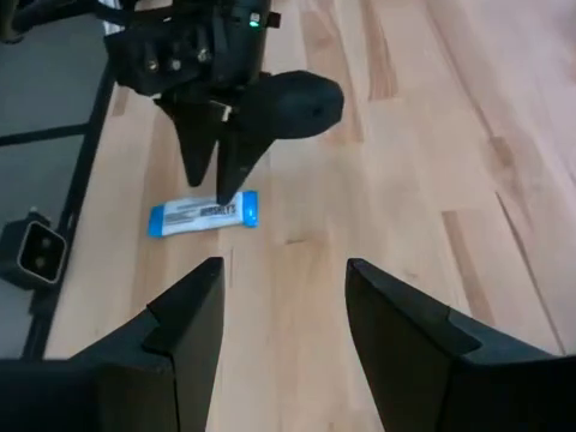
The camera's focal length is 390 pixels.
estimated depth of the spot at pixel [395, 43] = 41.7 centimeters.
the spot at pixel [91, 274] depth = 32.6 centimeters.
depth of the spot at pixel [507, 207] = 30.4 centimeters.
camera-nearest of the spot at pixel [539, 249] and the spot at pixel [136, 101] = The spot at pixel [539, 249].
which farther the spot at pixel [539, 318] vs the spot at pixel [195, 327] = The spot at pixel [539, 318].
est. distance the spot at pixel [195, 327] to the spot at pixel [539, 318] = 26.4 centimeters.
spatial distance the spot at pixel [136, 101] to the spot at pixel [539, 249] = 41.0 centimeters.
